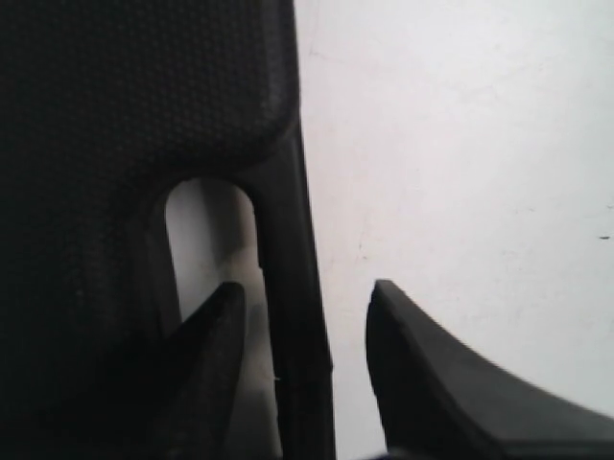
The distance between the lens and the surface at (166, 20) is 0.084 meters.
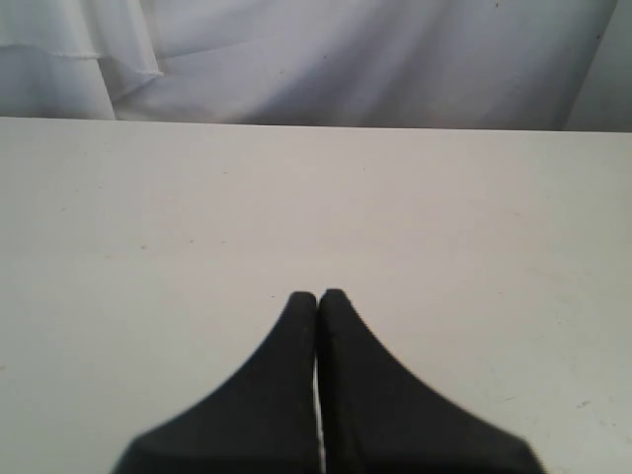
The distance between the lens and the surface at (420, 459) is 0.051 meters.
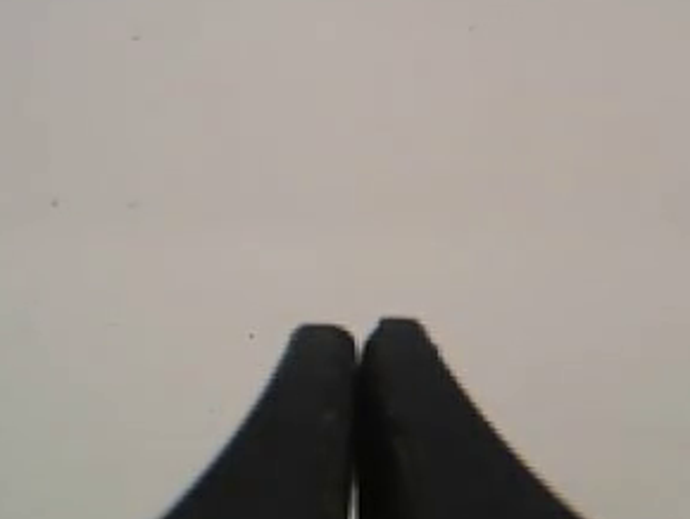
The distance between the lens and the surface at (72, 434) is 0.364 meters.
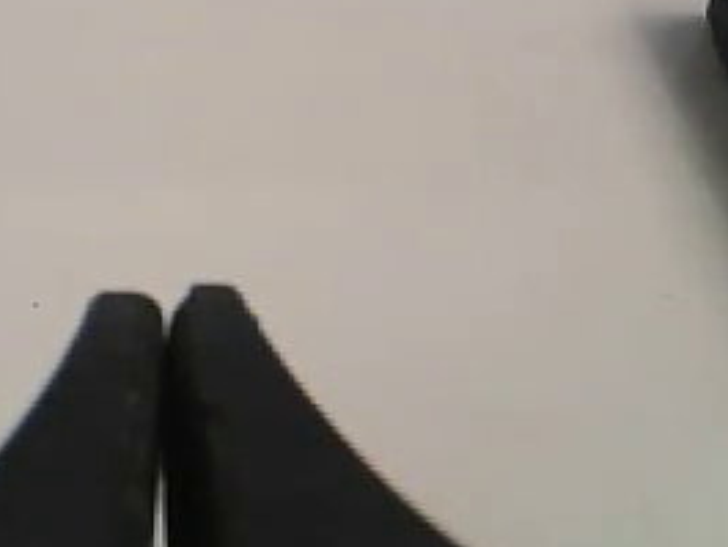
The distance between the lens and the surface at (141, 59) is 0.496 meters.
